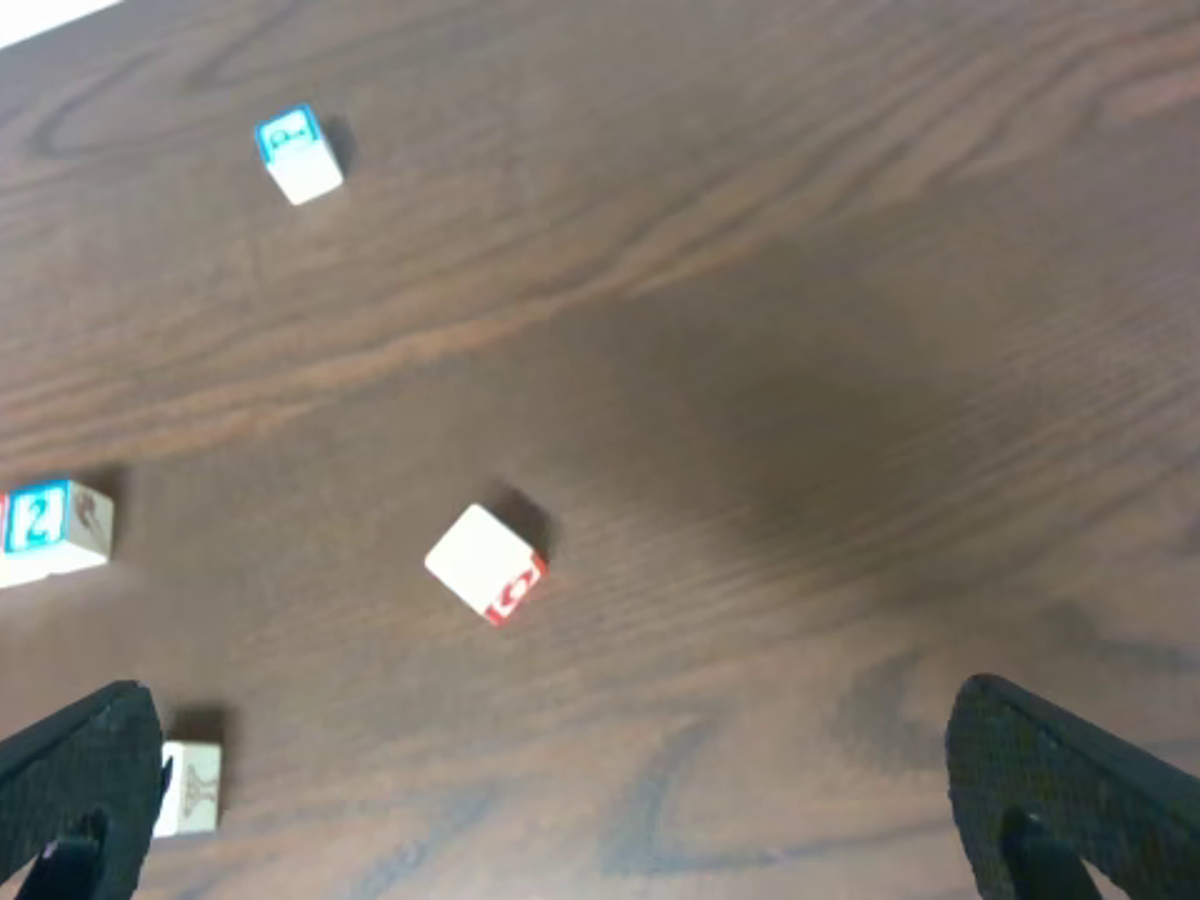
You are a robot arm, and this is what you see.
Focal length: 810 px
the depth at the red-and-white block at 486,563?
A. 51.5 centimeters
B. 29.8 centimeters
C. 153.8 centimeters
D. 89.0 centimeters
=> B
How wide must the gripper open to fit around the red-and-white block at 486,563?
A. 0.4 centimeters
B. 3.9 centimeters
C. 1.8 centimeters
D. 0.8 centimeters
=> B
